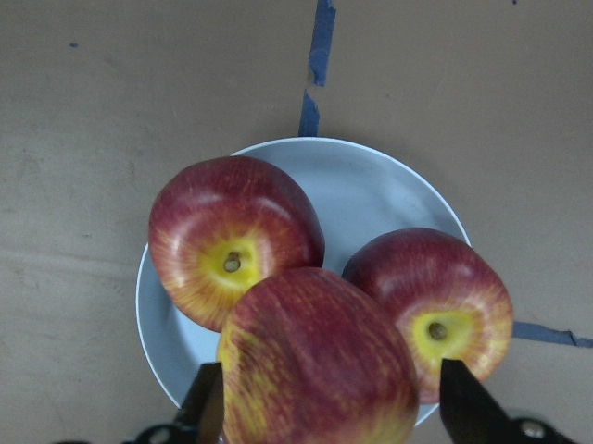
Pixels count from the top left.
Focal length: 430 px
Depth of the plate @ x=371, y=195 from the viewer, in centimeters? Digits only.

22.9

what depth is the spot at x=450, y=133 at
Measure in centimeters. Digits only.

23.0

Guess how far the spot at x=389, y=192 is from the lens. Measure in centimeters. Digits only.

22.7

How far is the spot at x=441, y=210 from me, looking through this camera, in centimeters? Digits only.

21.5

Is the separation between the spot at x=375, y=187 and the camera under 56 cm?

Yes.

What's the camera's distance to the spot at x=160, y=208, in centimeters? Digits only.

17.3

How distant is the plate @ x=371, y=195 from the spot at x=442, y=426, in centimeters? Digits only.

15.4

